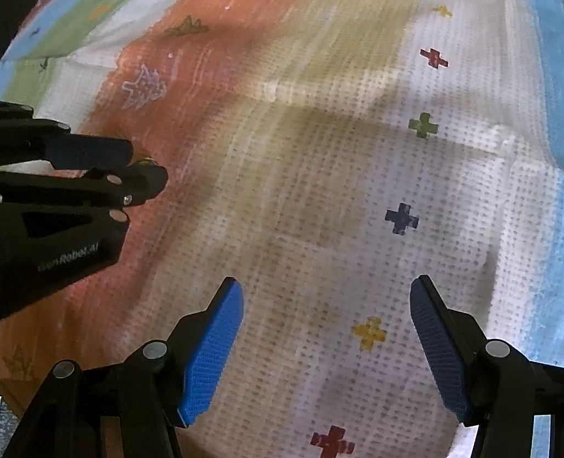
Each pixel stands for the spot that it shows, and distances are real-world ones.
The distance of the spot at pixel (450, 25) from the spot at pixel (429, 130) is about 10.3 cm.
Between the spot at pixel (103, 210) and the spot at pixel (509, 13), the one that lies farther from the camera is the spot at pixel (509, 13).
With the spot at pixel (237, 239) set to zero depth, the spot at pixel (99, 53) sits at 5.9 cm.
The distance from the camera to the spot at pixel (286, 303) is 15.7 cm.
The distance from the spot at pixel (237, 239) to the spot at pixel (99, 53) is 21.4 cm.
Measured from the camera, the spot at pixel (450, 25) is 18.8 cm away.
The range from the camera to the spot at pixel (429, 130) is 16.5 cm.
